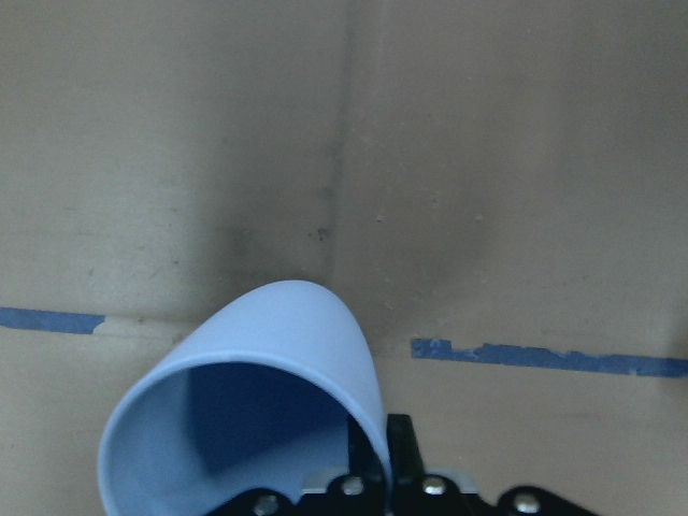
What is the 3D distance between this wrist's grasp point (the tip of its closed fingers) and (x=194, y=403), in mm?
71

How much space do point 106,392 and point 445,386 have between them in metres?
0.167

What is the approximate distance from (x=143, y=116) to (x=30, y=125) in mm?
51

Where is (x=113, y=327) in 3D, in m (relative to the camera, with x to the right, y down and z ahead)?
(-0.113, 0.034, 0.239)

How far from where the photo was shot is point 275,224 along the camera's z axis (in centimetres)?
23.1

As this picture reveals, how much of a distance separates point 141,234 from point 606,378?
23.6cm

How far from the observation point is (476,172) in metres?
0.227

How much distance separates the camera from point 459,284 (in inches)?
9.31

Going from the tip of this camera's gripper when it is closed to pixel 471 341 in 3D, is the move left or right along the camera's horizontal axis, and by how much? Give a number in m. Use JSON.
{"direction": "right", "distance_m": 0.048}

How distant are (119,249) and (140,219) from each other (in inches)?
0.69

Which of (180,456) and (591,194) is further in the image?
(591,194)

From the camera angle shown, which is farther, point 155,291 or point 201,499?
point 155,291

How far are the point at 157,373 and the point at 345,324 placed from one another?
0.285 feet

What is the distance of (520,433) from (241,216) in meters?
0.175

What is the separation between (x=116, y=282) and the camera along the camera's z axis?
0.770 feet

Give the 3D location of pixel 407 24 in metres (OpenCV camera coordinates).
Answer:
(0.026, -0.101, 0.215)

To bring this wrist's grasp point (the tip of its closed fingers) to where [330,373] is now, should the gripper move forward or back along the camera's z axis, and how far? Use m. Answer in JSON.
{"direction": "back", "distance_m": 0.026}

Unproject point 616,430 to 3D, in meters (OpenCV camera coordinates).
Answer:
(0.136, 0.088, 0.251)

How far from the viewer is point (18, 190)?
0.743 ft

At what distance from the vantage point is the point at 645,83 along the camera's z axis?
8.69 inches

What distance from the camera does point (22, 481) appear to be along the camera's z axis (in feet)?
0.830

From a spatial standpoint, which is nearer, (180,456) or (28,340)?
(180,456)

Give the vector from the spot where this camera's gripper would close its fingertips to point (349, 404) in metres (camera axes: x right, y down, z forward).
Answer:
(-0.011, -0.020, -0.029)

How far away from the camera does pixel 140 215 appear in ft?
0.752

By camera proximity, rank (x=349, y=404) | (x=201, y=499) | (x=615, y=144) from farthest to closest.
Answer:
(x=615, y=144)
(x=201, y=499)
(x=349, y=404)

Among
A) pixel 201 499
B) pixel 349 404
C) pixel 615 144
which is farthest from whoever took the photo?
pixel 615 144

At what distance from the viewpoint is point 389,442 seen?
0.138 metres
